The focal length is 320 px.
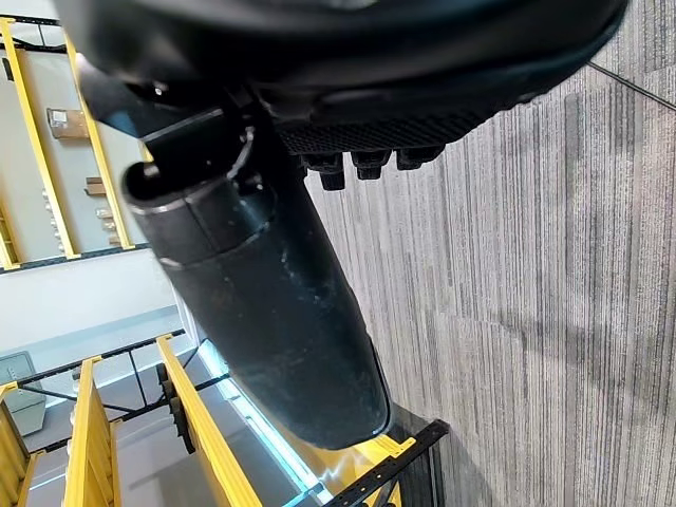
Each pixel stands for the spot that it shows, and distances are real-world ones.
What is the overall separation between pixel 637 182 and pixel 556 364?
392mm

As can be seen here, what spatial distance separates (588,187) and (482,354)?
1.515 feet

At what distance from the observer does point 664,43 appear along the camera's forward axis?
1.446 ft

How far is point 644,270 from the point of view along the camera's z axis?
1.739ft

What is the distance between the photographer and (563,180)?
0.593 meters

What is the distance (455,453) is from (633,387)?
0.567 m

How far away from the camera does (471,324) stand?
834 mm

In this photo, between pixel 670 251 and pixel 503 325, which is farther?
pixel 503 325

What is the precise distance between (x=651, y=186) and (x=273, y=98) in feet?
2.224

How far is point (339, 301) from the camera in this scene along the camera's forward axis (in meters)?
0.080

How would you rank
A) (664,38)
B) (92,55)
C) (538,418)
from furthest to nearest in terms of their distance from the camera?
(538,418)
(664,38)
(92,55)

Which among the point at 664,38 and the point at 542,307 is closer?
the point at 664,38

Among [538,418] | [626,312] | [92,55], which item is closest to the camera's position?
[92,55]

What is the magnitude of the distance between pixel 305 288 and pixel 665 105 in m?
0.670

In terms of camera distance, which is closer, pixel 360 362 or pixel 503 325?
pixel 360 362

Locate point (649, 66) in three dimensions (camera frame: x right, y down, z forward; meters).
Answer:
(0.464, -0.292, 0.462)

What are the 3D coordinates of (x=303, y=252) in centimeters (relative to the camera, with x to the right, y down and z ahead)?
(-0.7, -0.2, 7.0)

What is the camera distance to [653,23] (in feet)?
1.456

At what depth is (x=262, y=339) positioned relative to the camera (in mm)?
73

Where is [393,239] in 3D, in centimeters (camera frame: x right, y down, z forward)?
(17.8, -7.5, 100.0)

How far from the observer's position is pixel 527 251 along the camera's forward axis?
677mm

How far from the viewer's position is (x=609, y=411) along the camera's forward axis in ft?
2.039
